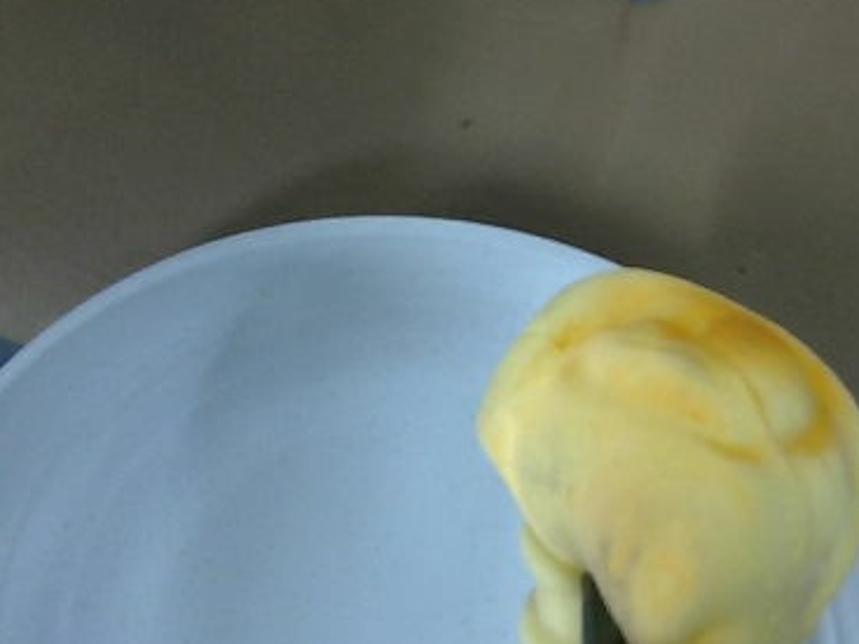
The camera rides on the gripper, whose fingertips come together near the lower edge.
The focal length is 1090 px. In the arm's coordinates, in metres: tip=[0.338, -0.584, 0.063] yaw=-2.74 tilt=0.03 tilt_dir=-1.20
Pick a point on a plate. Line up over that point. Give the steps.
Plate: at (202, 551)
Going straight down, the gripper lands at: (658, 637)
Gap right in the image ~ -0.089 m
Gap up in the image ~ -0.008 m, ignoring height (the point only appears above the landing spot because of the viewpoint)
Image right, in the arm's axes = (cos(yaw), sin(yaw)) = (cos(-2.74), sin(-2.74)) = (-0.920, -0.391)
Image up, in the arm's axes = (-sin(yaw), cos(yaw)) = (0.391, -0.920)
Move = gap right * image right + gap up * image up = -0.089 * (-0.920, -0.391) + (-0.008) * (0.391, -0.920) = (0.079, 0.042) m
Target = tip + move = (0.338, -0.584) + (0.079, 0.042) = (0.417, -0.542) m
Length of the move = sqrt(0.079**2 + 0.042**2) = 0.089 m
Lined up before the move (within 0.02 m)? 0.089 >= 0.02, so no
